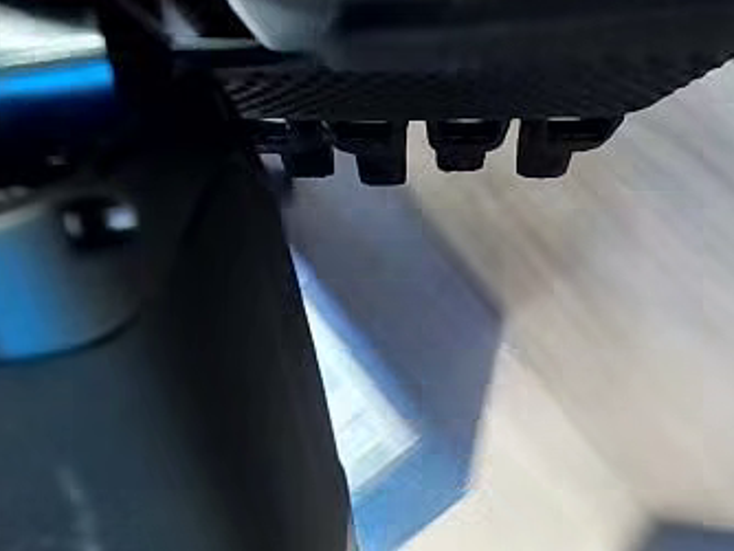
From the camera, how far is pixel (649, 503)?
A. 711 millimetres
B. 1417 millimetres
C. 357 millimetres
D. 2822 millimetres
C
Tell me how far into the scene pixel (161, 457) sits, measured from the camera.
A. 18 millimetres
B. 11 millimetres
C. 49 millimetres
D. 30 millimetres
C
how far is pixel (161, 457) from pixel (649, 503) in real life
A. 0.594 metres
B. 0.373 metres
B
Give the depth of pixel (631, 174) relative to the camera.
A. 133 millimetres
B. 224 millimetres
B
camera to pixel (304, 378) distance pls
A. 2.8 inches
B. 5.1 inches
A
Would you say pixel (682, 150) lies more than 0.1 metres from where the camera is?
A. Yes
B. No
A
